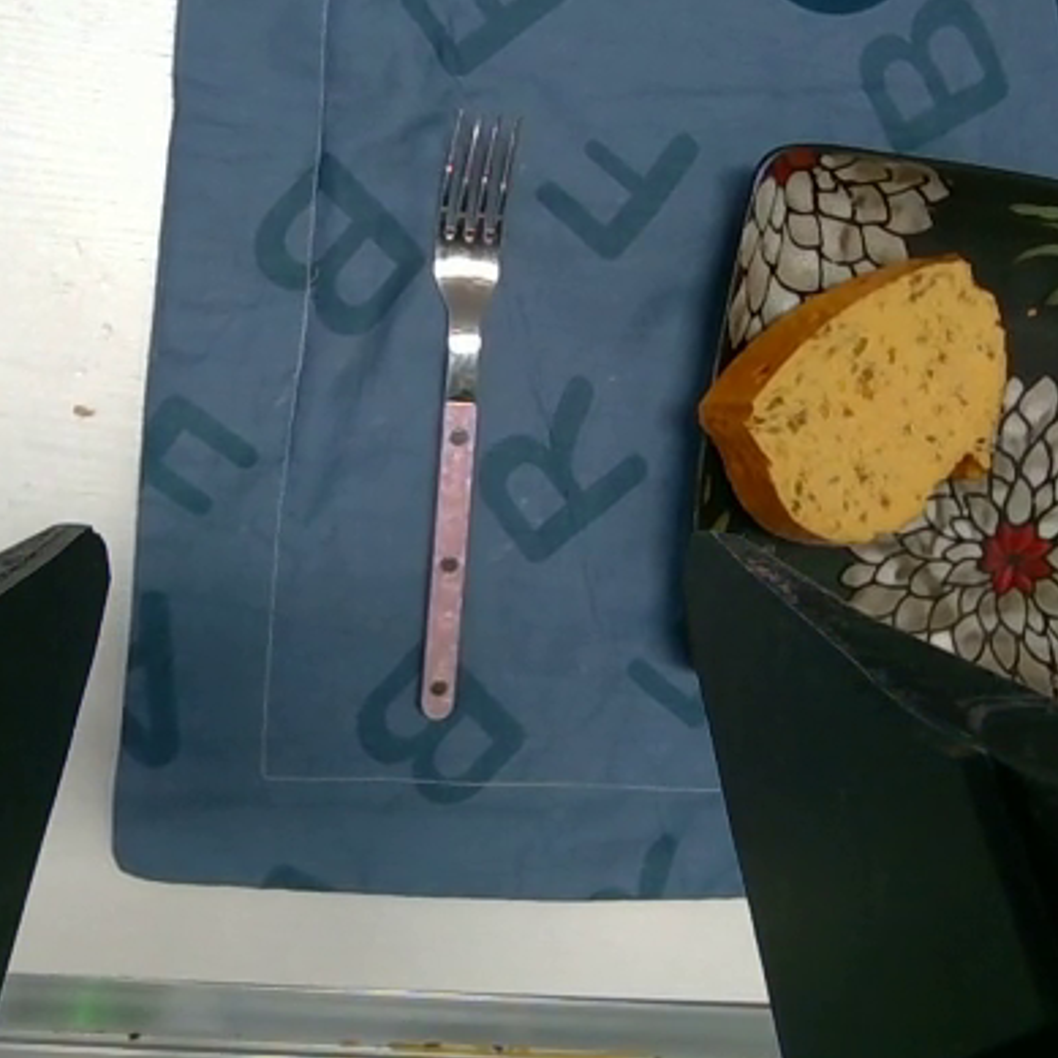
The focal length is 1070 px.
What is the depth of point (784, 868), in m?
0.110
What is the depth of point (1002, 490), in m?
0.408
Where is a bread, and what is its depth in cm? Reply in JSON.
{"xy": [868, 398], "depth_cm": 36.6}
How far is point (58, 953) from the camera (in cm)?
38.6
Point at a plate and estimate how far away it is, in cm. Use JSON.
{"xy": [1032, 567], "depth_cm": 41.1}
